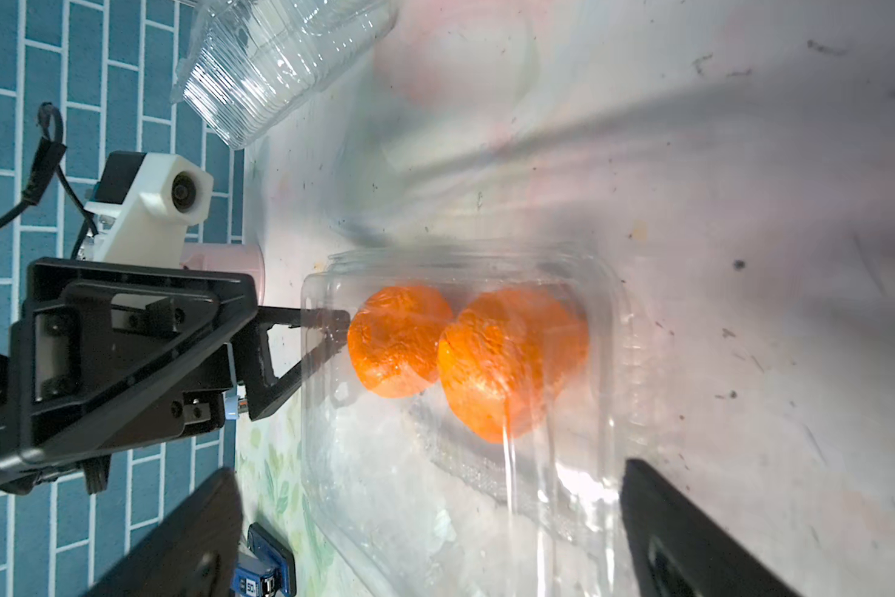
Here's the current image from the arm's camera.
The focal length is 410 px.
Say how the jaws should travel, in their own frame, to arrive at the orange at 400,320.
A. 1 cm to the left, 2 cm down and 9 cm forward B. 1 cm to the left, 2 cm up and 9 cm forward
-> A. 1 cm to the left, 2 cm down and 9 cm forward
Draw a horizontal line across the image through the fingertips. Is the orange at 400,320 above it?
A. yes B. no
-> A. yes
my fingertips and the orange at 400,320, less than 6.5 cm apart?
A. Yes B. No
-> B. No
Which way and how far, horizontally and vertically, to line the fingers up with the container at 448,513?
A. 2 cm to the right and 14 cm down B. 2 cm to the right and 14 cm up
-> A. 2 cm to the right and 14 cm down
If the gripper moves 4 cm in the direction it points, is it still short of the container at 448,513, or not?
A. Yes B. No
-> A. Yes
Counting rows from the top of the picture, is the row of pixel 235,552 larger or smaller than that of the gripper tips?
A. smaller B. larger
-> B. larger
